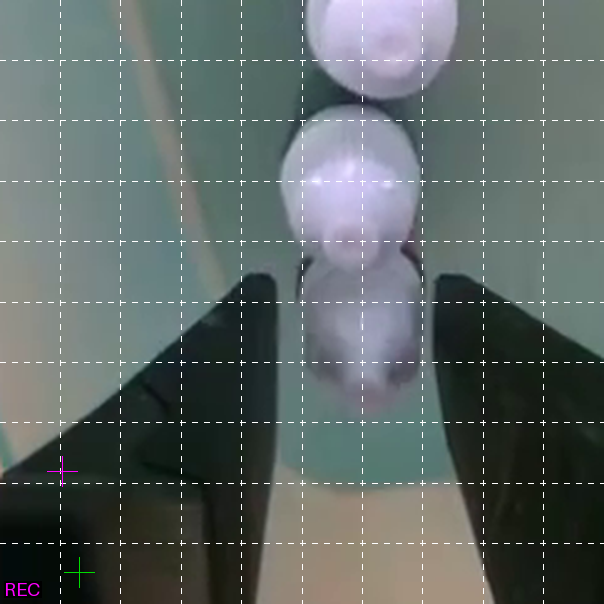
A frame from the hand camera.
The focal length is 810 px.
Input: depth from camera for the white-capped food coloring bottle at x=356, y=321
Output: 105 millimeters
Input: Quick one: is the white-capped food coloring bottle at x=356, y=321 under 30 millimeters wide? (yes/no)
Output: yes
